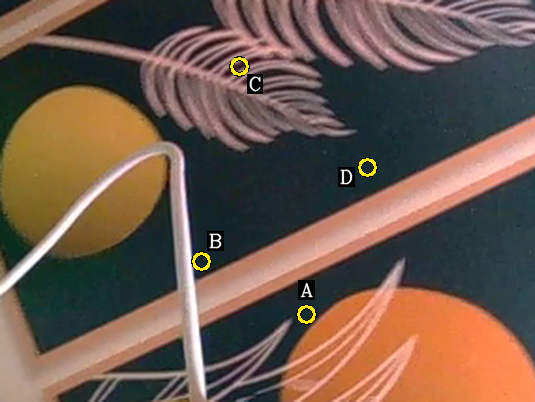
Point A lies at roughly 71.6 cm from the camera.
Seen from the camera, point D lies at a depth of 72.5 cm.
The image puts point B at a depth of 73.2 cm.
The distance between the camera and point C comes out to 74.9 cm.
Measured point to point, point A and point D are 15.1 cm apart.
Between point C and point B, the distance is 20.0 cm.
